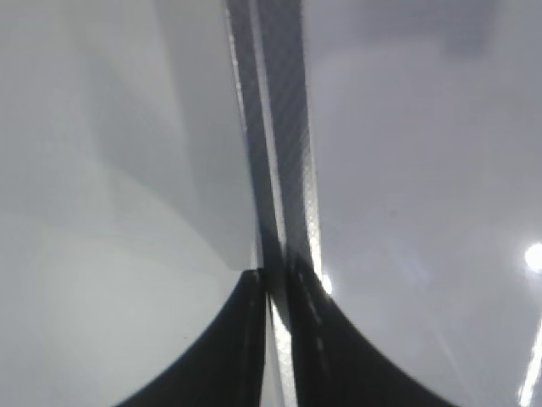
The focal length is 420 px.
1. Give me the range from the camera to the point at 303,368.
~8.8 centimetres
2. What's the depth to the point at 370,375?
~6.9 centimetres
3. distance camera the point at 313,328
~8.5 centimetres
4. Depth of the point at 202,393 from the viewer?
~6.3 centimetres
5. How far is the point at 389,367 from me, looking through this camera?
~7.2 centimetres
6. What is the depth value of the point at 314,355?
~7.6 centimetres
